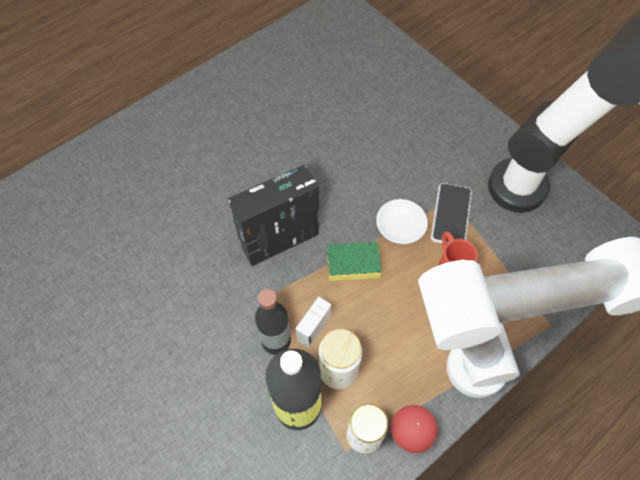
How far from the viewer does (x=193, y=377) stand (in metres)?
1.17

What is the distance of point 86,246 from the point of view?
130.4 centimetres

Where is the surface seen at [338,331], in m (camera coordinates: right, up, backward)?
(0.033, -0.162, -1.056)

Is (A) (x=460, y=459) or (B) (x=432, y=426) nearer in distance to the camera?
(B) (x=432, y=426)

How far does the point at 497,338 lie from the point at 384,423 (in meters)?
0.24

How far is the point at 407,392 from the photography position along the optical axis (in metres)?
1.16

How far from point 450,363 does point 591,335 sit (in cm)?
97.6

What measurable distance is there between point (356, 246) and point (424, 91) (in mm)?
493

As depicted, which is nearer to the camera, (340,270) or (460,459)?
(340,270)

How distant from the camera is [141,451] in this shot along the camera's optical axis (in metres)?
1.11

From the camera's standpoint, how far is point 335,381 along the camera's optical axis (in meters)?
1.10

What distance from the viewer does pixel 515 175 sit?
1281mm

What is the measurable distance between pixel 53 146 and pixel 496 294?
1.96m

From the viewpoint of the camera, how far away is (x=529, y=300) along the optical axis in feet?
2.68

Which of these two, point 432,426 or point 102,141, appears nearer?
point 432,426

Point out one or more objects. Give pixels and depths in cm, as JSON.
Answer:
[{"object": "bottle", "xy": [295, 388], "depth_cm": 89.8}, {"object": "phone", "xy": [451, 212], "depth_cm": 133.2}]

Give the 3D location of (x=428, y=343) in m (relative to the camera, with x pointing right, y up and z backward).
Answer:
(0.219, -0.209, -1.201)

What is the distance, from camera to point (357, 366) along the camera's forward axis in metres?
1.07
